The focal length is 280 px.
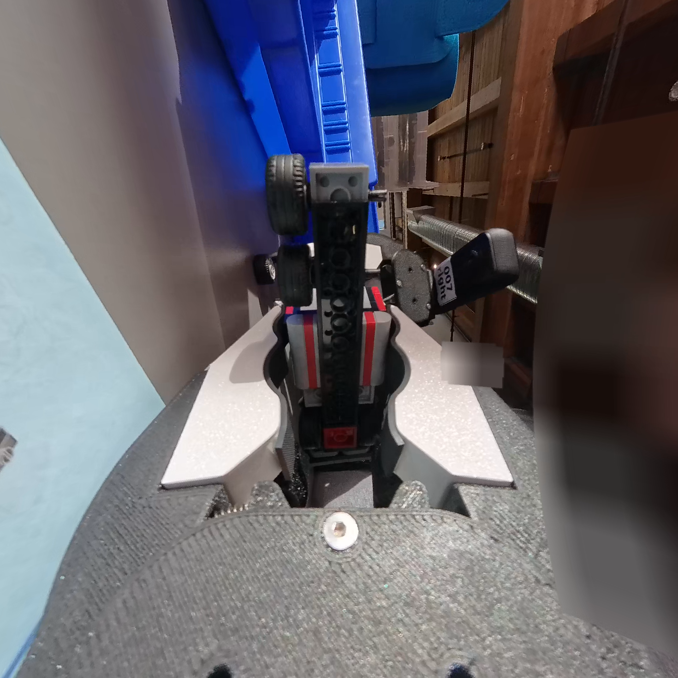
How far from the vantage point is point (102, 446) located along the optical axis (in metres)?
0.064

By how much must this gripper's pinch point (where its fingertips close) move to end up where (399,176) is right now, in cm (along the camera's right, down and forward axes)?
(33.8, -89.7, 144.4)

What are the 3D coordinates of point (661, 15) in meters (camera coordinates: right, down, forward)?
(2.225, -2.230, 1.960)

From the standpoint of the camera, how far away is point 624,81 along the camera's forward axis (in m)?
2.434

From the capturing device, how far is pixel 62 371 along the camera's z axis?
5.8cm

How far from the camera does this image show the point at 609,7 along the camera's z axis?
220.5 centimetres

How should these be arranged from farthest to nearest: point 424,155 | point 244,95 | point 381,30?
point 424,155 → point 381,30 → point 244,95

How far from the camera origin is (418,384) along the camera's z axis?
0.087 meters

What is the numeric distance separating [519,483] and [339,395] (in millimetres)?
68

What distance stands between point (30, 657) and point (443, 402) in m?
0.088

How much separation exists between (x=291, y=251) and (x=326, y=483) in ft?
0.882

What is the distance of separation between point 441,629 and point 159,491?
57 millimetres

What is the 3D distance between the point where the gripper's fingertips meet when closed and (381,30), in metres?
0.474

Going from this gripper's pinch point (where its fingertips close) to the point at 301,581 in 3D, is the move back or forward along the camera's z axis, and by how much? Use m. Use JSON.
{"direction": "back", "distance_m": 0.108}

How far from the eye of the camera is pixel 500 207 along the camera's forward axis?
3.428m

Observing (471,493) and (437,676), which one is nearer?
(437,676)

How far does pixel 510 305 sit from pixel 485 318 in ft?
1.199

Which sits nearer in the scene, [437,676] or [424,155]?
[437,676]

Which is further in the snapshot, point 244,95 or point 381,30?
point 381,30

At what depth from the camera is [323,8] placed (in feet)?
1.030

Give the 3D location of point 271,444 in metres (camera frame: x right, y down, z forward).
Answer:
(-0.017, 0.026, 0.070)

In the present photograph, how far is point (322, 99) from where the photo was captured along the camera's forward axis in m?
0.305

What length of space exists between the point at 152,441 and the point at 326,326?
0.059 meters

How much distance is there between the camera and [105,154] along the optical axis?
75 mm

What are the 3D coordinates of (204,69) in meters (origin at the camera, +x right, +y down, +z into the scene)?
(-0.068, -0.137, 0.145)

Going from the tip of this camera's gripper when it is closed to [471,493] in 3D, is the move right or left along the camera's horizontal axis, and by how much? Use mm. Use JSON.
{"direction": "right", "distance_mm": 28}

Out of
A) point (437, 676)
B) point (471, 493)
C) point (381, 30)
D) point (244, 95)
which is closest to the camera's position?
point (437, 676)
